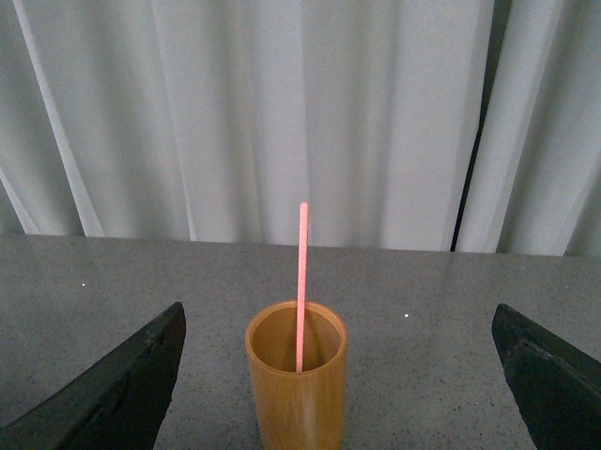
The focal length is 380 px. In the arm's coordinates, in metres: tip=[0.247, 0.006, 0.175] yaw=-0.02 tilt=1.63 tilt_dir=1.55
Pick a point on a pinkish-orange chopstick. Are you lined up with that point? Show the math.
Pinkish-orange chopstick: pixel (301, 269)
Where the gripper would land, going straight down: below the image
Error right in the image ≈ -0.011 m
Error up in the image ≈ 0.187 m
Image right, in the arm's axes = (cos(yaw), sin(yaw)) = (cos(-0.02), sin(-0.02)) = (1.000, -0.020)
Image up, in the arm's axes = (-sin(yaw), cos(yaw)) = (0.020, 1.000)
Move = error right × image right + error up × image up = -0.011 × (1.000, -0.020) + 0.187 × (0.020, 1.000) = (-0.007, 0.187) m
Goal = tip + move = (0.247, 0.006) + (-0.007, 0.187) = (0.240, 0.193) m
Length of the move = √((-0.007)² + 0.187²) = 0.187 m
Lined up (within 0.02 m)? 0.187 ≥ 0.02, so no
